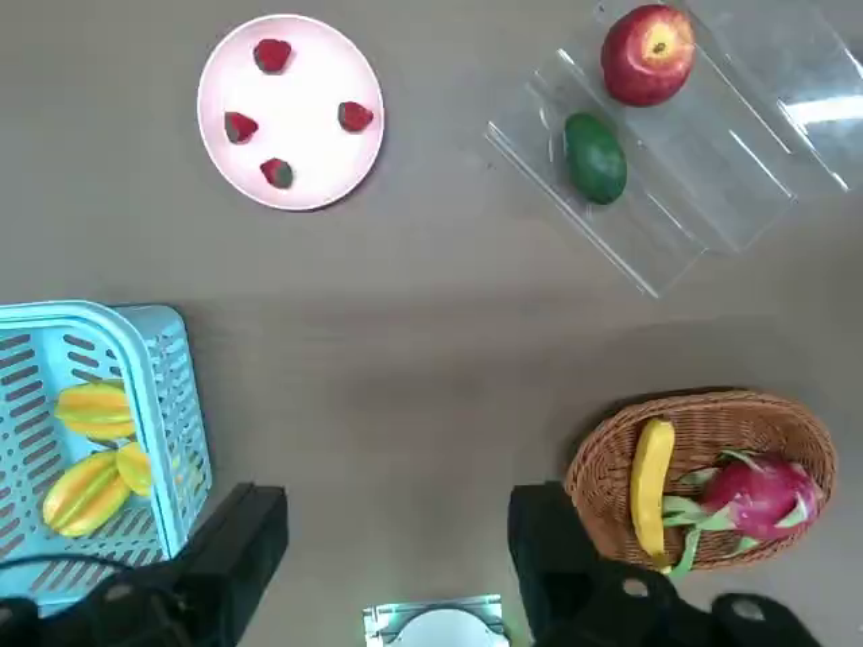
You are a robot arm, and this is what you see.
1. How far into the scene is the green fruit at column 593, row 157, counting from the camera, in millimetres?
525mm.
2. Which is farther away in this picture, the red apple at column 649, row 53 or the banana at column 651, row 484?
The banana.
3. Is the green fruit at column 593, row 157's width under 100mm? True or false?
True.
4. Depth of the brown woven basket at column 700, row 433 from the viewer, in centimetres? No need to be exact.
68cm.
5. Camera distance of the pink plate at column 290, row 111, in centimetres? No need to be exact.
57cm.
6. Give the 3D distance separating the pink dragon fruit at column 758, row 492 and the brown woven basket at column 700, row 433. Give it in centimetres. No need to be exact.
9cm.
